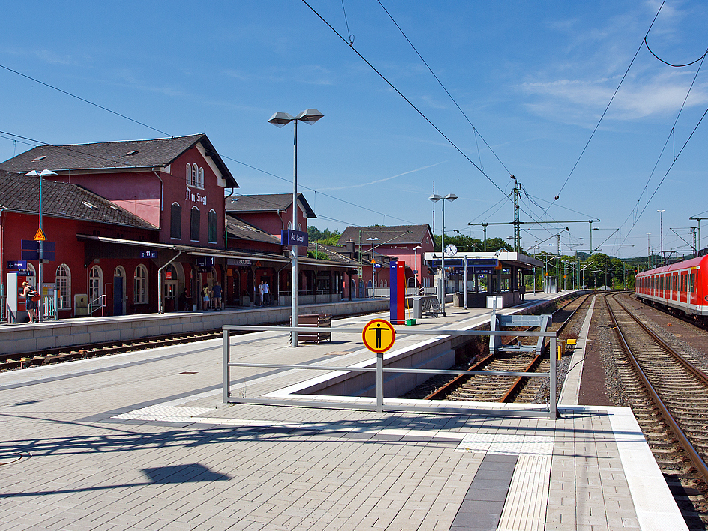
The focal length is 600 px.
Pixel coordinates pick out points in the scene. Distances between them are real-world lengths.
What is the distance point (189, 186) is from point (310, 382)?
2725cm

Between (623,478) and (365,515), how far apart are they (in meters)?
2.25

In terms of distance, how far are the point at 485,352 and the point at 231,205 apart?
3484 centimetres

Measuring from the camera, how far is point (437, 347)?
53.2ft

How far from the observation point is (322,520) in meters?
4.21

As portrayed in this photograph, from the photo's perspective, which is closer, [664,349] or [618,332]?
[664,349]

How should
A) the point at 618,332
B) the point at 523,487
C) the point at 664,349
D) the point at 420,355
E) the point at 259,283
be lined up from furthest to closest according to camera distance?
the point at 259,283, the point at 618,332, the point at 664,349, the point at 420,355, the point at 523,487

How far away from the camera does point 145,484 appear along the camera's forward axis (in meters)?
5.03

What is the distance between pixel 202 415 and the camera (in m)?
7.64

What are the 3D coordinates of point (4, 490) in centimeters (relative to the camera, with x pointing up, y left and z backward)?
(-185, 286, -494)

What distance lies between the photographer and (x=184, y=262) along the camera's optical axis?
32782 millimetres

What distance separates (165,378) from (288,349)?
456 centimetres

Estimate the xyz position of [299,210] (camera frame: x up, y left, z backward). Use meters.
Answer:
(4.73, 4.66, -51.41)

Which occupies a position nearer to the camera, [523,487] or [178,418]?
[523,487]

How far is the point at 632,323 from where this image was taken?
2910 centimetres

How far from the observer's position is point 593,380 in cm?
1277

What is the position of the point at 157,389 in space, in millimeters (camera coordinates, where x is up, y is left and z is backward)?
(-2063, 3255, -9969)

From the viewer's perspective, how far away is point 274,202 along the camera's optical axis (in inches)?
1987

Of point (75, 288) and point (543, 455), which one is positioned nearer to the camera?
point (543, 455)

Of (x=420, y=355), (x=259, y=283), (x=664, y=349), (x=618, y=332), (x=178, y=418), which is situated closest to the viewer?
(x=178, y=418)

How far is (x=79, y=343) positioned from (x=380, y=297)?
3256 cm

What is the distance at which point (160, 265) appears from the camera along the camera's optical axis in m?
29.6

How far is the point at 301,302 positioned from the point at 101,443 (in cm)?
3415
